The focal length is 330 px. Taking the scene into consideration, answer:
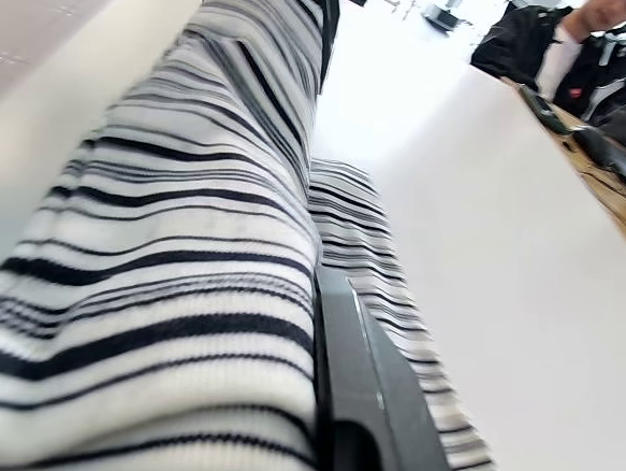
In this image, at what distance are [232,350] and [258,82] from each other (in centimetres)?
9.9

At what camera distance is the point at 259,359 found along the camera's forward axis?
0.056 m

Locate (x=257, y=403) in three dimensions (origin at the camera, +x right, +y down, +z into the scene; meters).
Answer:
(-0.010, 0.029, 0.054)

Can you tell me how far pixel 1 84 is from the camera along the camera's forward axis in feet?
0.638

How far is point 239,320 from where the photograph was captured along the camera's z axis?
0.059 metres

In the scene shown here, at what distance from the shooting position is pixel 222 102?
0.345 ft

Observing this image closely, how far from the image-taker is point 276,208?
8.7cm

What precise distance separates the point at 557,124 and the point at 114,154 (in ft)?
2.737

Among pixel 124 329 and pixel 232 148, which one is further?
pixel 232 148

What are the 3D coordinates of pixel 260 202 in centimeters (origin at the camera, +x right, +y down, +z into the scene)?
(-1.4, -0.8, 8.5)

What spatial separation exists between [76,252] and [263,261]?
0.139ft

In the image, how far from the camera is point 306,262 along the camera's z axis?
78mm

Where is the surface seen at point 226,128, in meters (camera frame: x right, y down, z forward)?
(-0.026, -0.032, 0.101)

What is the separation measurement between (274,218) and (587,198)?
1.902 feet

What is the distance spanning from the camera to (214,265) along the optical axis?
68 mm

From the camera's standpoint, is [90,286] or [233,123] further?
[233,123]

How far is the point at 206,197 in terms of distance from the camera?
81 millimetres

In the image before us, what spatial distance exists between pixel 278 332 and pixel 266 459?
0.067ft

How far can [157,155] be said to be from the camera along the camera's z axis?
88 mm

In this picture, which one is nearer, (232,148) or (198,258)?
(198,258)
